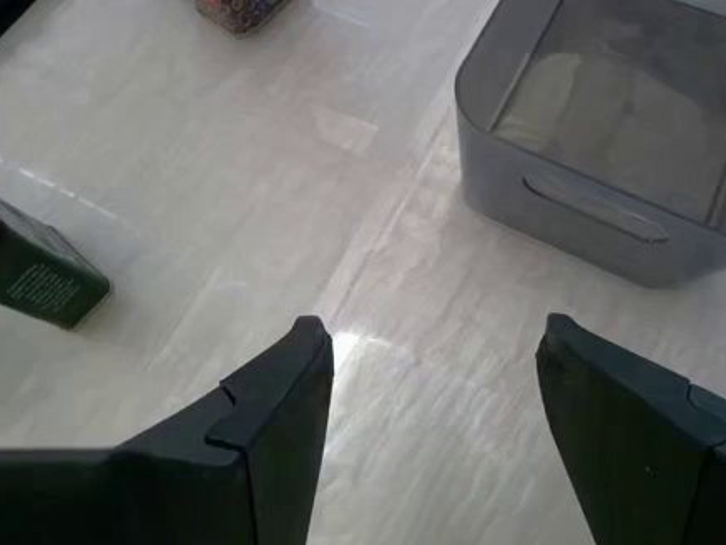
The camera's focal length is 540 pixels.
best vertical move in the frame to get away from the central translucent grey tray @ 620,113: down
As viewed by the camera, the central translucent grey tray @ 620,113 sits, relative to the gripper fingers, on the right.
